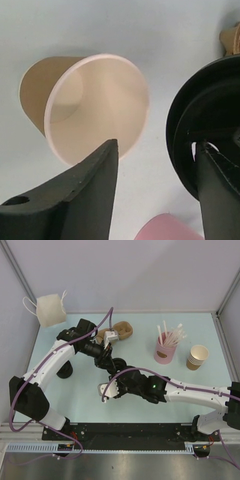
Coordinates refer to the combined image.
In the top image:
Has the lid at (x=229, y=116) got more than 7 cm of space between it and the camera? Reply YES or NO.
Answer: YES
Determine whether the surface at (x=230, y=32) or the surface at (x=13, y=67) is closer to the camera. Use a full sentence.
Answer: Checking the surface at (x=230, y=32) against the surface at (x=13, y=67), the one with less depth is the surface at (x=13, y=67).
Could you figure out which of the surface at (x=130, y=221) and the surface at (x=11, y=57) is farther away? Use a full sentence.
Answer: Between the surface at (x=11, y=57) and the surface at (x=130, y=221), the one that lies farther from the camera is the surface at (x=130, y=221).
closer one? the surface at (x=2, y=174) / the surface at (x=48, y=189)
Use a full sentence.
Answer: Of the surface at (x=2, y=174) and the surface at (x=48, y=189), the one in front from the camera's view is the surface at (x=48, y=189).
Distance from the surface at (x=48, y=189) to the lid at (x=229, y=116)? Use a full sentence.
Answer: As the crow flies, the lid at (x=229, y=116) to the surface at (x=48, y=189) is 8.8 cm.
